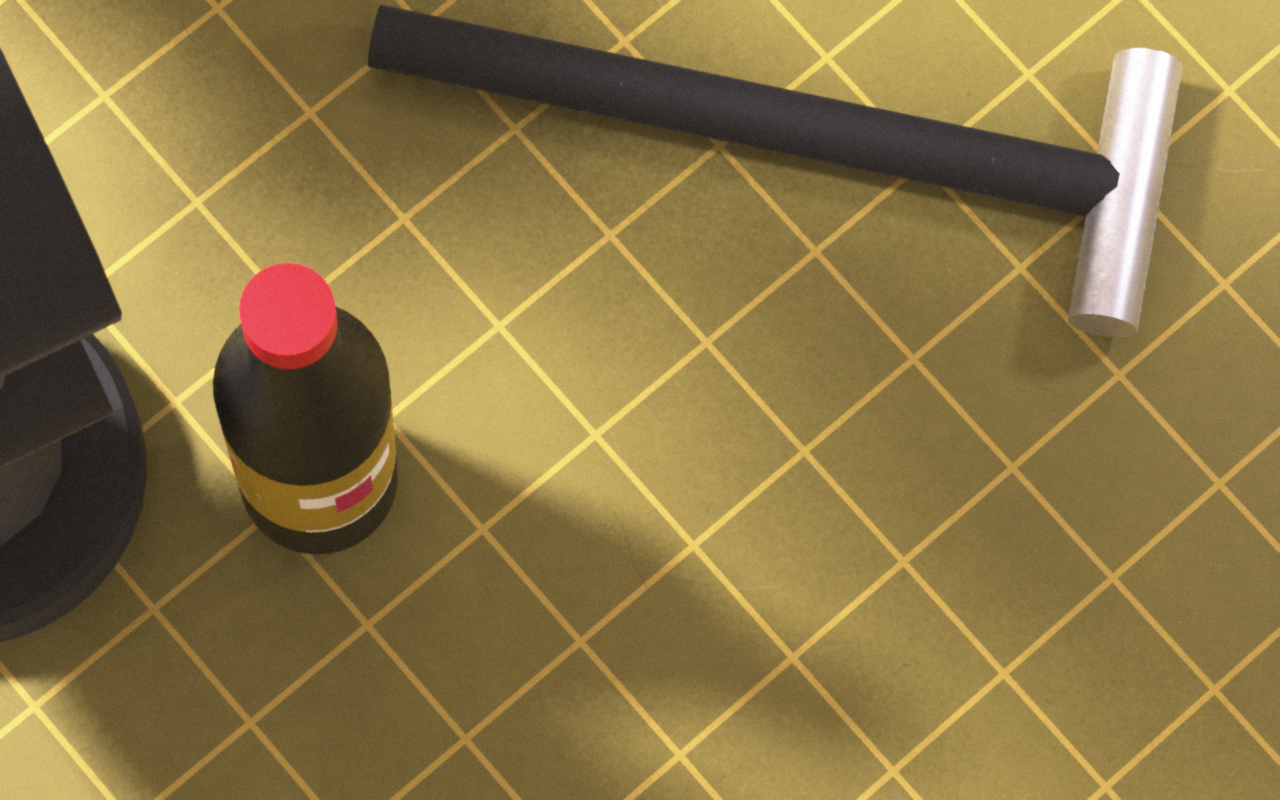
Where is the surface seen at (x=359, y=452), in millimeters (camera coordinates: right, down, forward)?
(-95, 18, 1146)

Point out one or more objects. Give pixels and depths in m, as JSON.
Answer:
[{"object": "bottle", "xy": [306, 414], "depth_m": 1.111}]

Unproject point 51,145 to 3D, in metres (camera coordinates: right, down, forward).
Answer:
(-0.228, -0.099, 1.307)

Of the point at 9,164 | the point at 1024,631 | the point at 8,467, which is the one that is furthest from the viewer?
the point at 1024,631

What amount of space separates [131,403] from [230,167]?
112 millimetres

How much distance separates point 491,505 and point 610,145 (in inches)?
5.96

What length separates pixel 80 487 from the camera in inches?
48.74

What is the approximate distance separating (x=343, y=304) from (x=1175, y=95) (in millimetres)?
333

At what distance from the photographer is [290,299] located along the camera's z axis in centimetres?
105.7

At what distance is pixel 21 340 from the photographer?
60.1cm

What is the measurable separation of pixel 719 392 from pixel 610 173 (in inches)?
3.83

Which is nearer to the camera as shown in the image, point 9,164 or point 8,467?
point 9,164

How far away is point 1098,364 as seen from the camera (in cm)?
130.6

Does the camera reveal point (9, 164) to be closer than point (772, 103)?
Yes

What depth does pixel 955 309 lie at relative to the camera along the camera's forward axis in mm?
1308

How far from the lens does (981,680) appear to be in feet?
4.174

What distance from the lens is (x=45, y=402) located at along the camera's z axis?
1.076 meters

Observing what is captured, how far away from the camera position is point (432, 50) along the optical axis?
1.298 m
